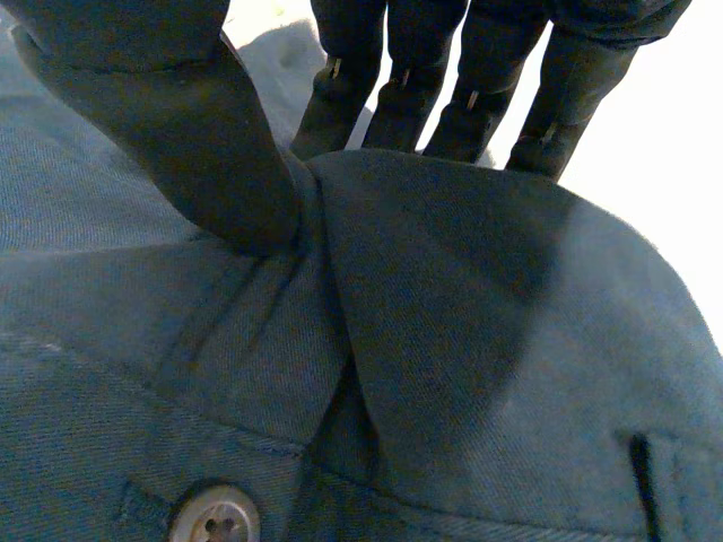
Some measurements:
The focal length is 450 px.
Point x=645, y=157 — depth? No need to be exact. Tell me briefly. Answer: Close to 566 mm.
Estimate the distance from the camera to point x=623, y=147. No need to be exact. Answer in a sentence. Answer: The depth is 578 mm.
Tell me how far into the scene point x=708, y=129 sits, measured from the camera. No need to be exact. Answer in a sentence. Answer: The depth is 521 mm.
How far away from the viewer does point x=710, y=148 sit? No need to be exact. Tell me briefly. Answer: 524 mm.
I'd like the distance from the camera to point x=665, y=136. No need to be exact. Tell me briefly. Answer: About 548 mm.
